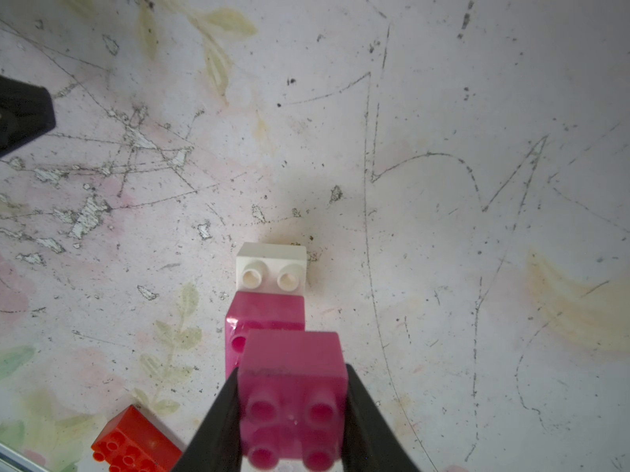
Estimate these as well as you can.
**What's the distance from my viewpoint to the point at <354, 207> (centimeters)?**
17.1

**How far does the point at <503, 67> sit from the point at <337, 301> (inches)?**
6.3

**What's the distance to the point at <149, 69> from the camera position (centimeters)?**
14.2

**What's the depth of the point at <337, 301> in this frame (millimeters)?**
188

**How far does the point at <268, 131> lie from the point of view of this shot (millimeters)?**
155

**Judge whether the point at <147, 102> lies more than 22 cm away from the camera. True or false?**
False.

